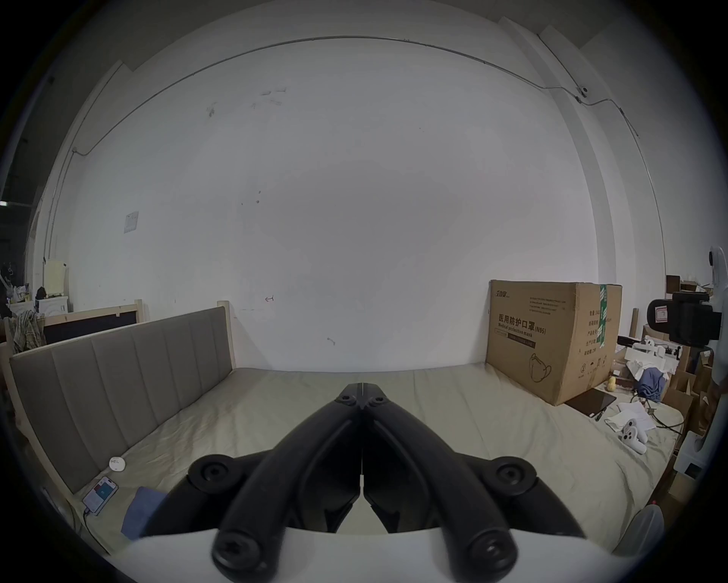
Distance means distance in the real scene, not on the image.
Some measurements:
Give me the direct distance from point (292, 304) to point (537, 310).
1202 mm
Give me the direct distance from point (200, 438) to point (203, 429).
53 mm
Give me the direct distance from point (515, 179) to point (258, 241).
1690 mm
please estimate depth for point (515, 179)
1110 mm
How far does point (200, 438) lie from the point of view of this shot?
436 mm
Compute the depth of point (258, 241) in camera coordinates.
1071 mm
